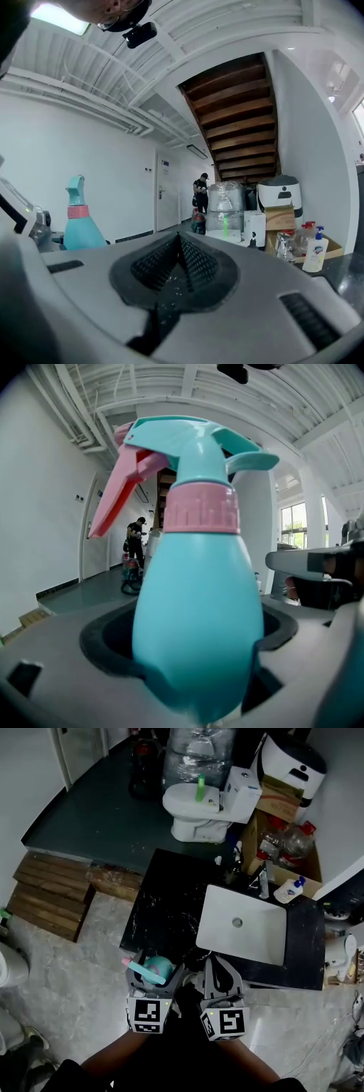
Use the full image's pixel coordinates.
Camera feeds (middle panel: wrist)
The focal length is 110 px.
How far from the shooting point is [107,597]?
1.382 metres

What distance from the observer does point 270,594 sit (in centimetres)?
87.0

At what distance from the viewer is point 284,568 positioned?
0.296 feet

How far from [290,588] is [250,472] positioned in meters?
1.798

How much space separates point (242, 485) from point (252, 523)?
739mm

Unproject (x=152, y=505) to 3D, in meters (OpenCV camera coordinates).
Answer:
(-1.325, -1.765, 4.558)

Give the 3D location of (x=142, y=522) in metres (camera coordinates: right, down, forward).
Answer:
(-1.104, -0.670, 2.962)

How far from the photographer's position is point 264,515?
968 millimetres

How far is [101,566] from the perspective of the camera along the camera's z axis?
2284 mm

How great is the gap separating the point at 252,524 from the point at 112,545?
10.572ft

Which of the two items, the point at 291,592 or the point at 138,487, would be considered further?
the point at 138,487

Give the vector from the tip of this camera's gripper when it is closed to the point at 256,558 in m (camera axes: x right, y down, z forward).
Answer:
(0.841, 0.096, 0.964)

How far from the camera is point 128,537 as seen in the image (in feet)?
9.543

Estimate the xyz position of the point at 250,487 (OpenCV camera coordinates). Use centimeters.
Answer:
(95.2, -84.6, 122.0)

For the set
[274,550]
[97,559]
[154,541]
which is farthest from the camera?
[97,559]

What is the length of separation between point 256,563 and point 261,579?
0.205 metres

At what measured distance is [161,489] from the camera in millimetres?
1870

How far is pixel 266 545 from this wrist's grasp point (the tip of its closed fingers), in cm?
119.5

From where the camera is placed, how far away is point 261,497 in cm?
100.7

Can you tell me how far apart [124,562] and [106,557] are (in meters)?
0.689

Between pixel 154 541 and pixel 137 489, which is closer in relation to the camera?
pixel 154 541

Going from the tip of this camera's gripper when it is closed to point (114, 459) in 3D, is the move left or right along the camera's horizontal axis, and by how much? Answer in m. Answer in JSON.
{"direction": "left", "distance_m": 1.490}

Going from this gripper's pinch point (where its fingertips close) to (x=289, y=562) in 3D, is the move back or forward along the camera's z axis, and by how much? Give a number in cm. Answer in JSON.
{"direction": "back", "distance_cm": 2.4}

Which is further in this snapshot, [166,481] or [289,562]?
[166,481]

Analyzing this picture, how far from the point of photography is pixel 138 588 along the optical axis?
5.971 feet

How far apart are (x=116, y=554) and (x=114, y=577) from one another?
96.6 centimetres

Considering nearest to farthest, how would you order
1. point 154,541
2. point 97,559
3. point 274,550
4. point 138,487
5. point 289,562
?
point 289,562
point 274,550
point 154,541
point 97,559
point 138,487
